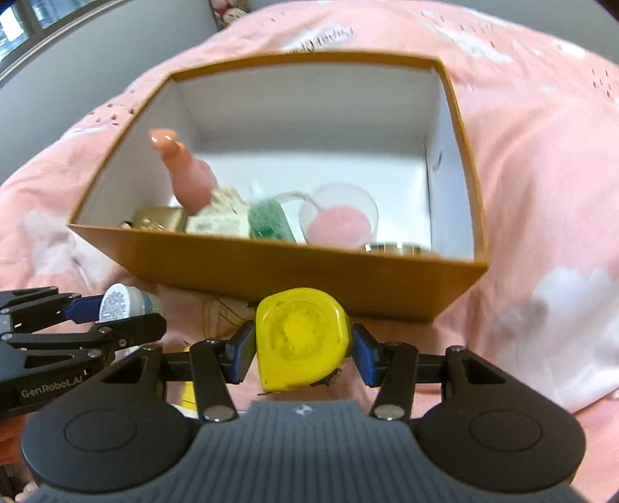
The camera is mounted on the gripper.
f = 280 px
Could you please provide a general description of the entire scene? A black gripper holds a yellow object in front of an open box with a white interior and a brownish-gold exterior. The box contains several small items, including a pink bottle, and rests on pink patterned fabric. Part of a window is visible in the upper left corner.
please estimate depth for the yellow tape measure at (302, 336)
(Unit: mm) 129
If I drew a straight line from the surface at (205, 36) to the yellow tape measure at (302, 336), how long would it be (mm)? 2254
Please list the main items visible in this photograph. Gripper, tape measure, open box with assorted items, pink bedding.
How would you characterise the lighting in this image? The scene is lit well enough for the main objects to be seen clearly.
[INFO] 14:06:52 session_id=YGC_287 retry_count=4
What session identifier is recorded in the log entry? The recorded session identifier is YGC_287.
